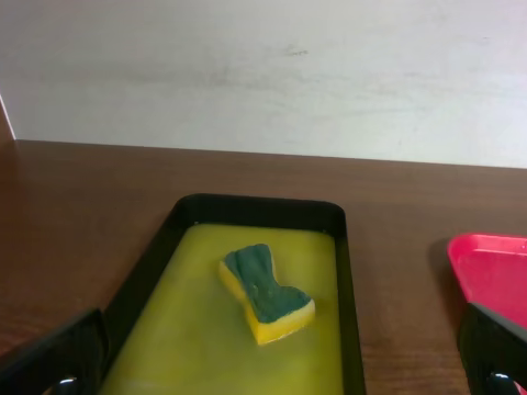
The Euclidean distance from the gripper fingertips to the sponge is 20 centimeters.
